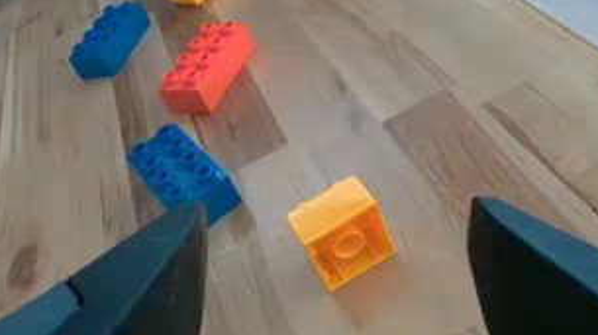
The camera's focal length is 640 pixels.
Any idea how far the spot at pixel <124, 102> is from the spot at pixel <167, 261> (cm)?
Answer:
36.1
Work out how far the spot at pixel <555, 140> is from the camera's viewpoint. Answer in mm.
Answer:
280
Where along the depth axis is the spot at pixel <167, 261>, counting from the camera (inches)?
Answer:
3.2
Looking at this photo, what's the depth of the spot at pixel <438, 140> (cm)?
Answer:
30.3
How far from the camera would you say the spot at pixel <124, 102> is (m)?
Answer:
0.424
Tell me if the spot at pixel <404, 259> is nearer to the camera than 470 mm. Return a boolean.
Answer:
True
